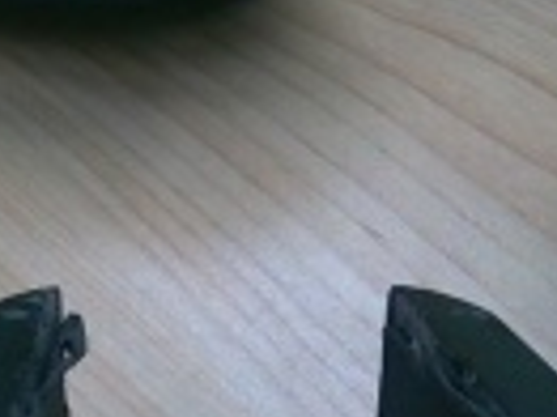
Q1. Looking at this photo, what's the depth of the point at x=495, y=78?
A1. Looks like 0.198 meters.

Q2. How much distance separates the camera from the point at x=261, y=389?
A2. The camera is 0.166 meters from the point at x=261, y=389.

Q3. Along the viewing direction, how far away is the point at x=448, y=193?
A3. Roughly 0.185 meters from the viewpoint.

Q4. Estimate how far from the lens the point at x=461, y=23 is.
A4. It's about 0.207 meters away.

